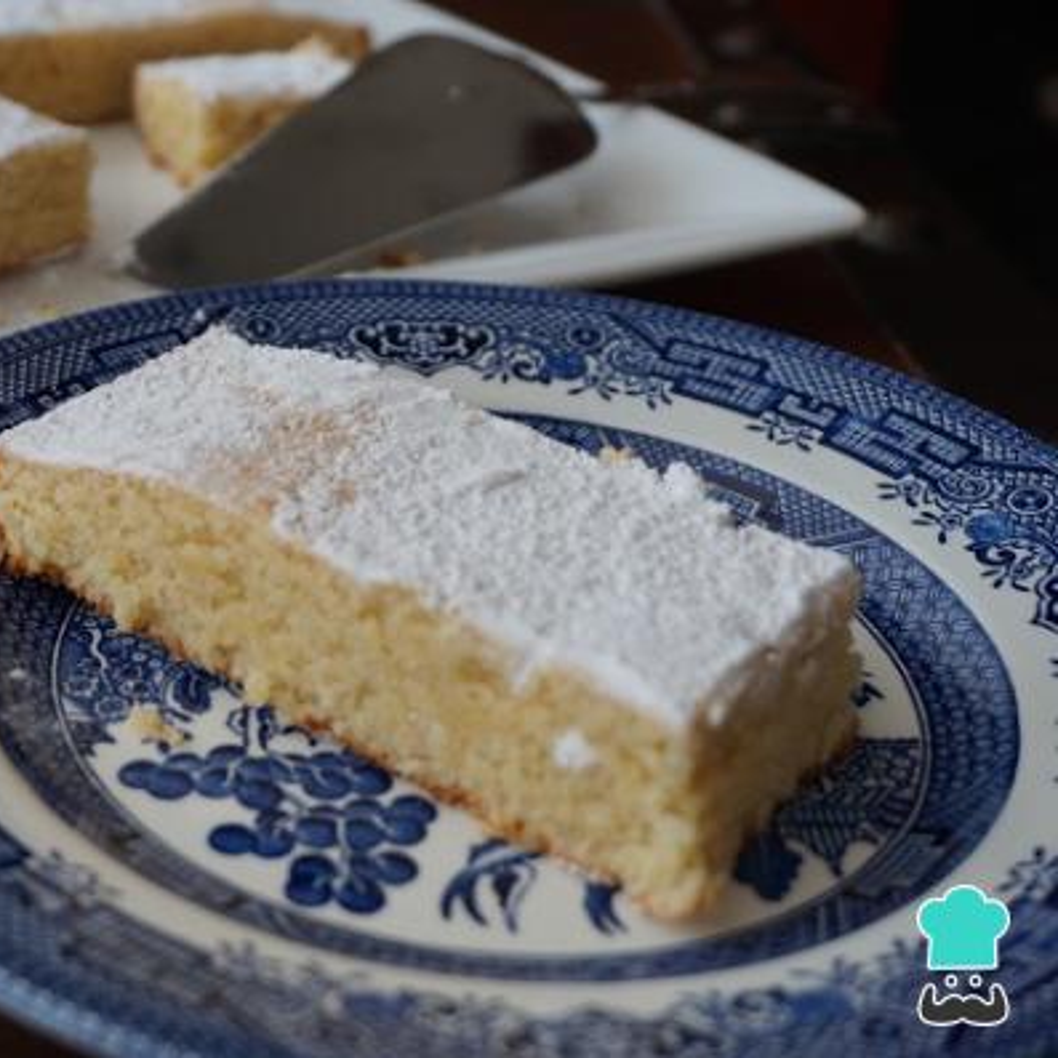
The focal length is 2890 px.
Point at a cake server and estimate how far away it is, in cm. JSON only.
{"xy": [369, 163], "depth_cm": 57.5}
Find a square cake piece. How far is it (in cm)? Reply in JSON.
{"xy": [449, 595], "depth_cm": 37.7}
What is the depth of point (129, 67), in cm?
65.8
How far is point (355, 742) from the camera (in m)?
0.397
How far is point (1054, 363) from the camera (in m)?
0.560
